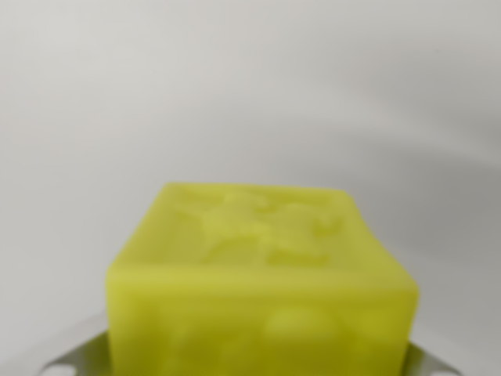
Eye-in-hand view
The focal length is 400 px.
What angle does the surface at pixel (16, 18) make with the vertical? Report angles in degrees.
90
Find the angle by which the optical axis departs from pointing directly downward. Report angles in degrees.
16
